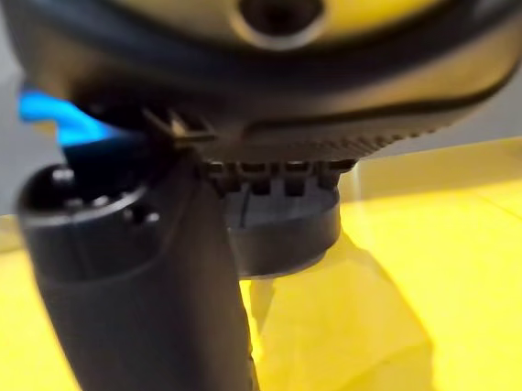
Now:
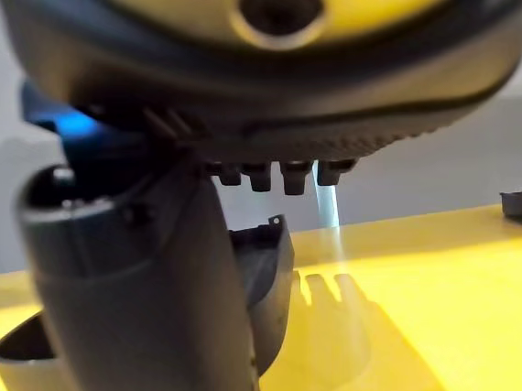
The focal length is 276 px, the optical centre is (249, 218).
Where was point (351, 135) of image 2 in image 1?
on the gripper
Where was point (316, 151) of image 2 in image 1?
on the gripper
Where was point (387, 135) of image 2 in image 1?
on the gripper
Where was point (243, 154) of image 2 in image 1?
on the gripper
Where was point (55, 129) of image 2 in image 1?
on the gripper
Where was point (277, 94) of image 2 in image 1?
on the gripper
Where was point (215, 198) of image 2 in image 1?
on the gripper
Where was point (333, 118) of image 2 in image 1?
on the gripper
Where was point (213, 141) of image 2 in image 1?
on the gripper
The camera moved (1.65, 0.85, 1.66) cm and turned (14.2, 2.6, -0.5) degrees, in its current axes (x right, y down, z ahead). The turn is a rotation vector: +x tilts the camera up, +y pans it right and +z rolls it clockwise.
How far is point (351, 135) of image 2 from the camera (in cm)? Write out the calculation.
In image 1: it moves with the camera, so can't triangulate
Depth ≈ 6.6 cm
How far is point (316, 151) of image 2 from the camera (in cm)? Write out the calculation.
In image 1: it moves with the camera, so can't triangulate
Depth ≈ 7.4 cm
